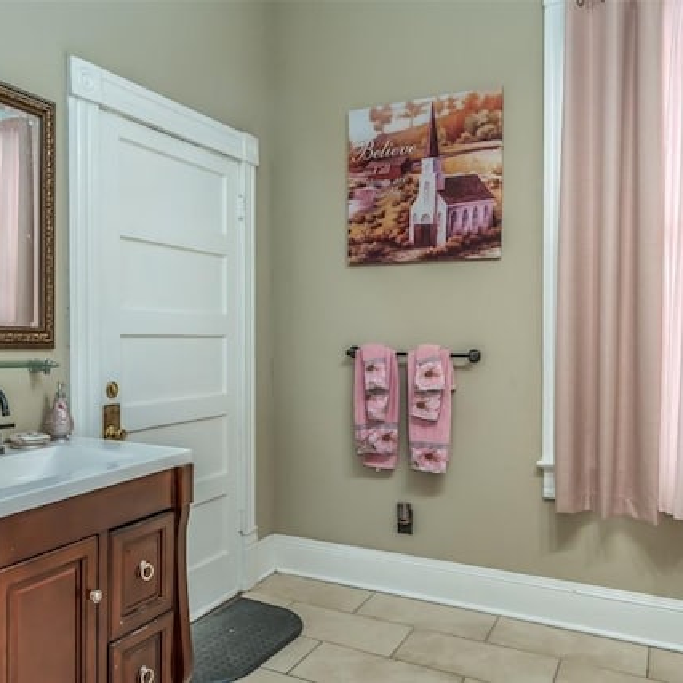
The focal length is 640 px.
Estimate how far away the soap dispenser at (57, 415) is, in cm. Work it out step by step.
Endpoints: (57, 385), (67, 437)
Real span ≈ 16.4 cm
Span in pixels = sqrt((67 - 57)^2 + (437 - 385)^2) = 53 px
Distance = focal length * real span / span in pixels = 640 * 16.4 / 53 = 198.0 cm
